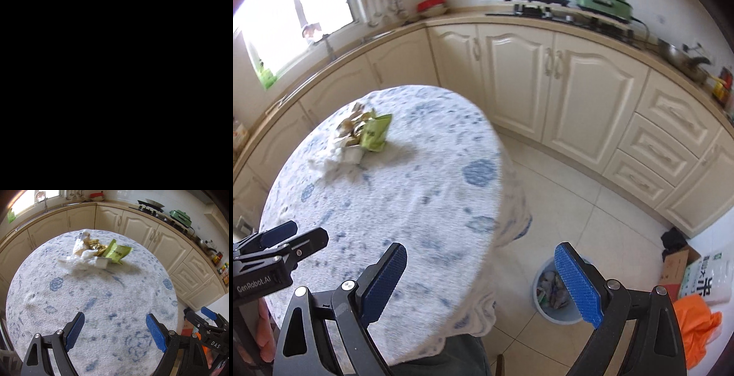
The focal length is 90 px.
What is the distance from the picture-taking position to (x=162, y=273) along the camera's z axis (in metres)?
0.266

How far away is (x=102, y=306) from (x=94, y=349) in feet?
0.300

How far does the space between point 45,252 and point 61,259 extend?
132 mm

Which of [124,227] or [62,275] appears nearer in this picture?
[62,275]

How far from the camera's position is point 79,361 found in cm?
11.7

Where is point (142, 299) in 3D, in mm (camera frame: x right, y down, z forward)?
(68, 23, 205)

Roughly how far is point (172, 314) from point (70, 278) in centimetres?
28.1

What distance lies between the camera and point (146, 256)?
29.5 centimetres

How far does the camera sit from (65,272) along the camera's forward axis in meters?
0.207

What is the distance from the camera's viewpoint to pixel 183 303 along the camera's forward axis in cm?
105.8

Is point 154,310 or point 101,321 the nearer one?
point 101,321

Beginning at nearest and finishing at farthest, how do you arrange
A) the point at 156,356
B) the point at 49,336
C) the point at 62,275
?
1. the point at 49,336
2. the point at 156,356
3. the point at 62,275

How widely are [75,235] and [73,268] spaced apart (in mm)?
209

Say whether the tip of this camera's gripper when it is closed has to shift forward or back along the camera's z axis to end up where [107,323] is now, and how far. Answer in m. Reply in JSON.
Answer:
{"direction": "forward", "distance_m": 0.036}

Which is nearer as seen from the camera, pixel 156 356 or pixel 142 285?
pixel 156 356

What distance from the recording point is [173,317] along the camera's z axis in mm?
192

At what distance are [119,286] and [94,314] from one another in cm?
8.8

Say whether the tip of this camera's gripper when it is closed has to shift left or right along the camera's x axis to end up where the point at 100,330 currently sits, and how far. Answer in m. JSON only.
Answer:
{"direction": "left", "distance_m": 0.028}

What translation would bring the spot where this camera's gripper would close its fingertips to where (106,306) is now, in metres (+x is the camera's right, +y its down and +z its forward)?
(-0.017, -0.001, 0.053)

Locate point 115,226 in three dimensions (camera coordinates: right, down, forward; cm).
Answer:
(1.3, -76.4, 86.3)

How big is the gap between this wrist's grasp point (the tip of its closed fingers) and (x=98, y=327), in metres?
0.057

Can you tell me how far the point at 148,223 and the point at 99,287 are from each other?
0.872m

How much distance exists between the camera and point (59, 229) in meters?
0.606

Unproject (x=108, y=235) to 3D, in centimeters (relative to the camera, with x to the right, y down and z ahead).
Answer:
(-2.7, -23.5, 32.9)

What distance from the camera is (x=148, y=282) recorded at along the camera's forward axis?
234mm

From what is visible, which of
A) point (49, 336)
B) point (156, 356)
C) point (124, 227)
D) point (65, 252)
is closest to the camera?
point (49, 336)

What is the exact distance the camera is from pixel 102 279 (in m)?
0.213
